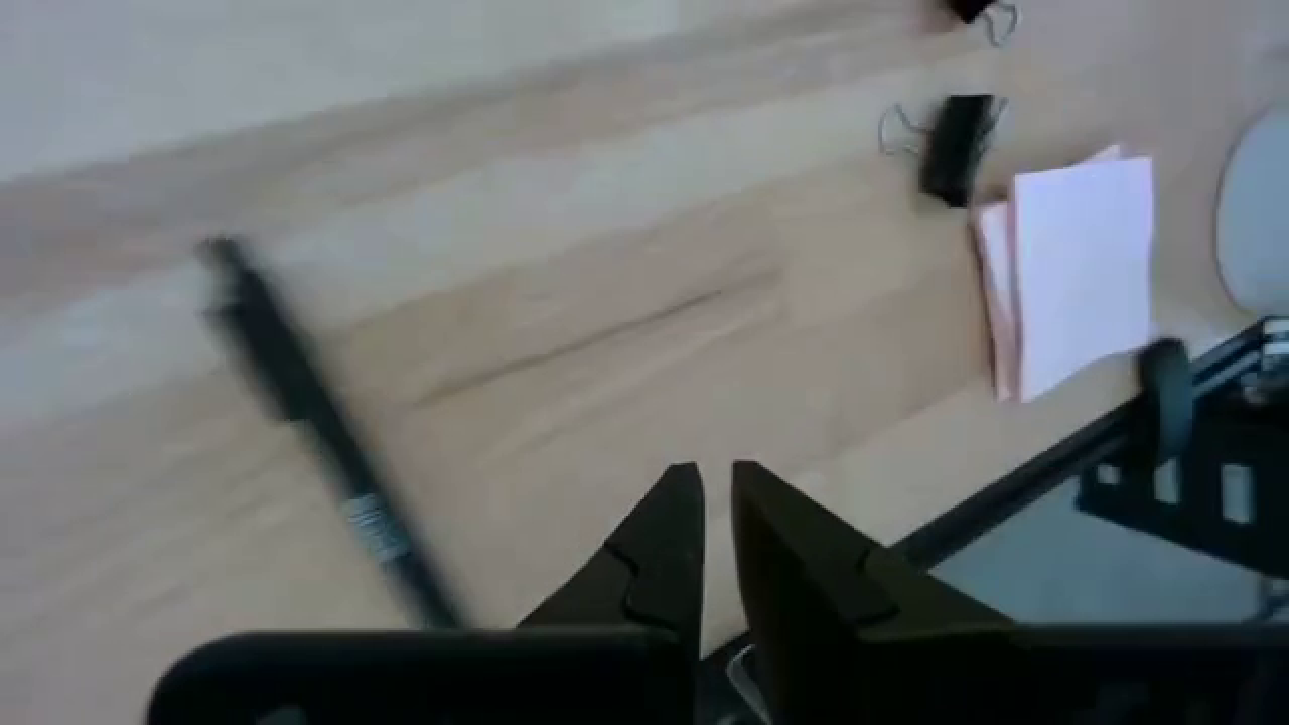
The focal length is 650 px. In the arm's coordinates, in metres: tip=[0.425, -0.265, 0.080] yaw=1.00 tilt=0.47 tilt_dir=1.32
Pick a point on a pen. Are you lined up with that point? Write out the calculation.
Pen: at (339, 450)
Spot straight below the gripper: (556, 381)
Error right in the picture ≈ -0.058 m
Error up in the picture ≈ -0.012 m
Picture right, in the arm's axes = (cos(yaw), sin(yaw)) = (cos(1.00), sin(1.00)) = (0.540, 0.841)
Picture up, in the arm's axes = (-sin(yaw), cos(yaw)) = (-0.841, 0.540)
Move = error right * picture right + error up * picture up = -0.058 * (0.540, 0.841) + (-0.012) * (-0.841, 0.540) = (-0.021, -0.055) m
Target = tip + move = (0.425, -0.265) + (-0.021, -0.055) = (0.404, -0.320) m
Length of the move = sqrt((-0.021)^2 + (-0.055)^2) = 0.059 m
Lined up (within 0.02 m)? 0.059 >= 0.02, so no
